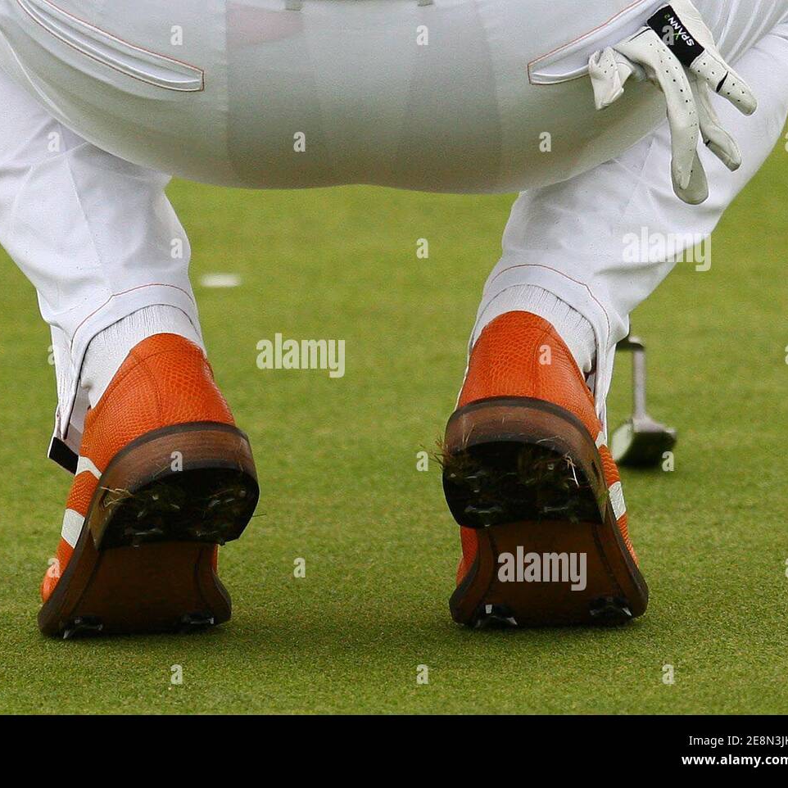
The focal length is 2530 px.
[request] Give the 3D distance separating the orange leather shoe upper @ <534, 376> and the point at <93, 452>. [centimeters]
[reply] 21.0 centimeters
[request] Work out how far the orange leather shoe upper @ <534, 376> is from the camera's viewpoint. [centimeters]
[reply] 118.6 centimeters
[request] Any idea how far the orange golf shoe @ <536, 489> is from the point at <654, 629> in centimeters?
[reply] 12.0 centimeters
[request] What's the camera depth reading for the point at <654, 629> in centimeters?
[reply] 125.3 centimeters
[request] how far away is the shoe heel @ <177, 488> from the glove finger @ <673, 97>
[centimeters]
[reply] 28.5 centimeters
